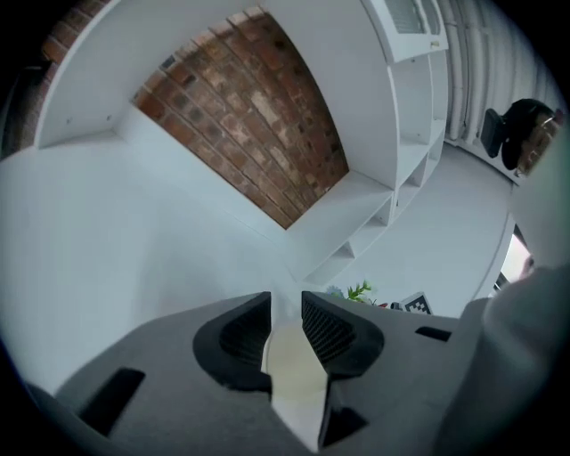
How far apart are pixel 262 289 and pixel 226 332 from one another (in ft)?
0.851

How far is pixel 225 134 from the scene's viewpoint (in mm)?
357

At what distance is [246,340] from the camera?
7.1cm

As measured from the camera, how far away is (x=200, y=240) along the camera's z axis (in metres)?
0.242

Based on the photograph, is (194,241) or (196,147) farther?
(196,147)

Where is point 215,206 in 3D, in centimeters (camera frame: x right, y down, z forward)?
(-21.9, -6.5, 38.8)

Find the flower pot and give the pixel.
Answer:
(360, 291)

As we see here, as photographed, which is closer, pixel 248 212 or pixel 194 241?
pixel 194 241

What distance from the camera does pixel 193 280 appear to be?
172 mm

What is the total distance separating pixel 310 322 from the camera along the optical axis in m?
0.094

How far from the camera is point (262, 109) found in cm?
34.9

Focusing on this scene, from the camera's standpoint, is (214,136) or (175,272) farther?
(214,136)

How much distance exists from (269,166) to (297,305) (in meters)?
0.493

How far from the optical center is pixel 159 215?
0.185m

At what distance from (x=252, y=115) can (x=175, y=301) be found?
0.505 m

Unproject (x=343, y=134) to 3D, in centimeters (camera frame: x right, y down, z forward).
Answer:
(21.9, -35.0, 42.7)

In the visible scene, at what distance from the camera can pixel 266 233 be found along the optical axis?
0.569m

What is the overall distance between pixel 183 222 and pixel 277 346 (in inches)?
11.62
